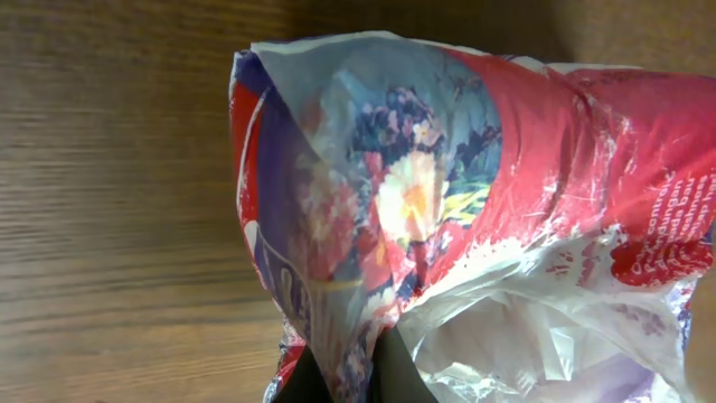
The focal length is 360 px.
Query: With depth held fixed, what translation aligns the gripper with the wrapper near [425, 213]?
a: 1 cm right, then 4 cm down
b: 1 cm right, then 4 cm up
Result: b: 1 cm right, then 4 cm up
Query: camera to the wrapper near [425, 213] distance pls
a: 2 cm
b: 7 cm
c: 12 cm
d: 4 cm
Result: b: 7 cm
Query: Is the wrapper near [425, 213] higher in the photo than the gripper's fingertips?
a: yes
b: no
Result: a: yes
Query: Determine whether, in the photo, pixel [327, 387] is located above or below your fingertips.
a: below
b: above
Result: a: below
